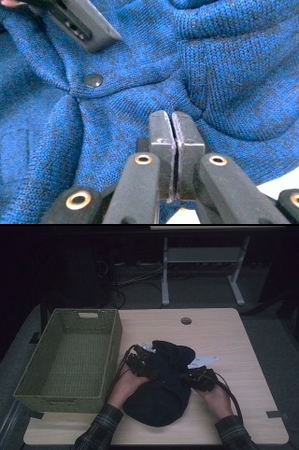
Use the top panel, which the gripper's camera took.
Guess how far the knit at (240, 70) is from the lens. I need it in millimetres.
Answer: roughly 122 mm
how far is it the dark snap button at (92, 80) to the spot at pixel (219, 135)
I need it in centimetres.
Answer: roughly 9.0 cm
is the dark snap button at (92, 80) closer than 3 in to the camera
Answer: no
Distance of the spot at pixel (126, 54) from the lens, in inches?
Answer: roughly 5.9 in
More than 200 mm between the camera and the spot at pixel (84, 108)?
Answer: no
